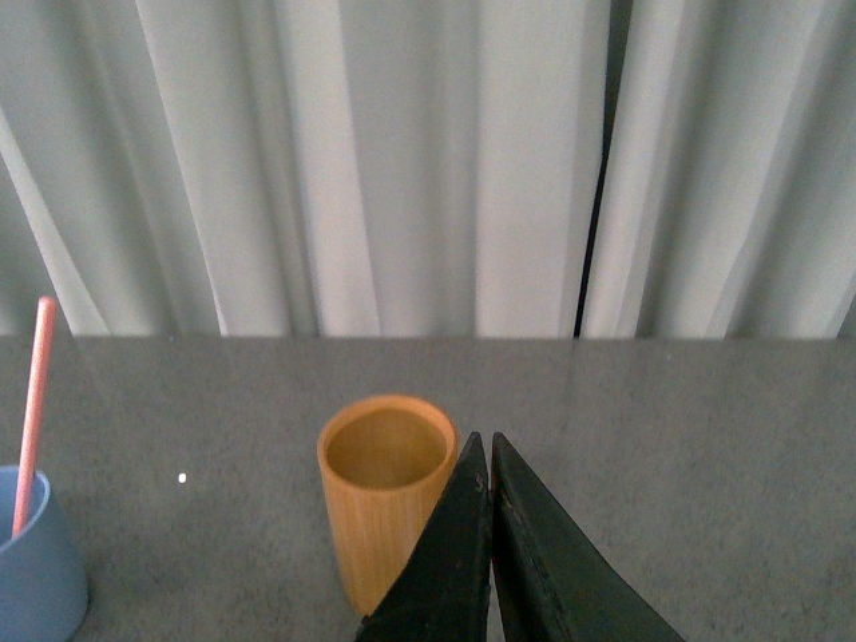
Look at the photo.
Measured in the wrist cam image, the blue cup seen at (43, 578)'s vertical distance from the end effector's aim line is 21 cm down.
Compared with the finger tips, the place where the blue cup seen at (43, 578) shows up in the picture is lower.
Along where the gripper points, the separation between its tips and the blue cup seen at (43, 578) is 11 cm.
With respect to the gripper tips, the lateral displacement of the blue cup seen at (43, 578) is 23 cm to the left.
